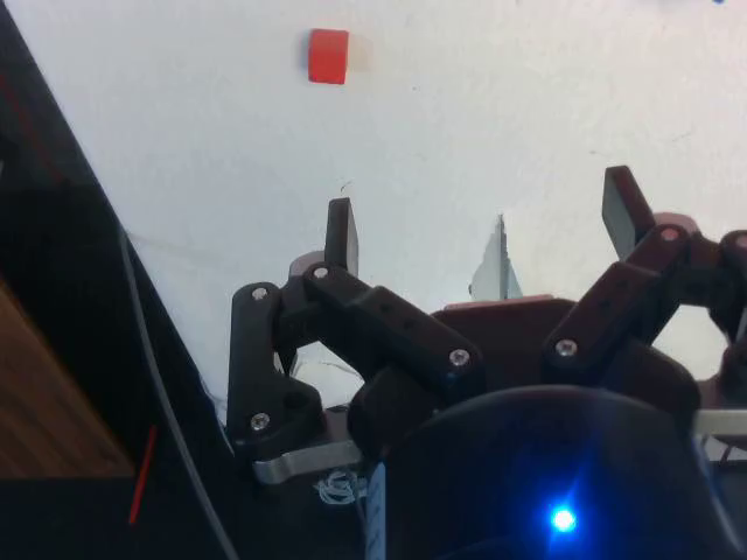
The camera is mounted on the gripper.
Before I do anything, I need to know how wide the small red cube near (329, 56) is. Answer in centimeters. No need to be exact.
3
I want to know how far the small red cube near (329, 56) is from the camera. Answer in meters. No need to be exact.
0.54
